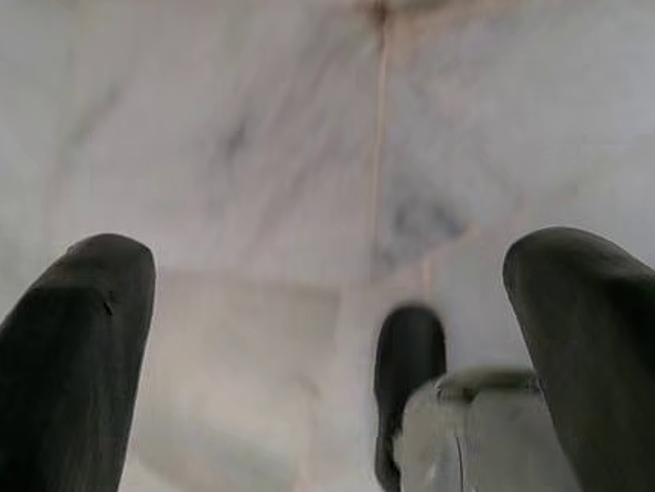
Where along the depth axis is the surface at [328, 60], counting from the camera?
Looking through the camera, the surface at [328, 60] is about 0.662 m away.
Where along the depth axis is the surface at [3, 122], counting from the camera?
Looking through the camera, the surface at [3, 122] is about 0.724 m away.
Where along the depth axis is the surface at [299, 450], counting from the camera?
Looking through the camera, the surface at [299, 450] is about 0.655 m away.
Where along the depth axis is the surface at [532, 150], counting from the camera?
Looking through the camera, the surface at [532, 150] is about 0.647 m away.
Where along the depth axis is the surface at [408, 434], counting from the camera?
Looking through the camera, the surface at [408, 434] is about 0.369 m away.
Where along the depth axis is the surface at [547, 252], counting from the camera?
Looking through the camera, the surface at [547, 252] is about 0.095 m away.
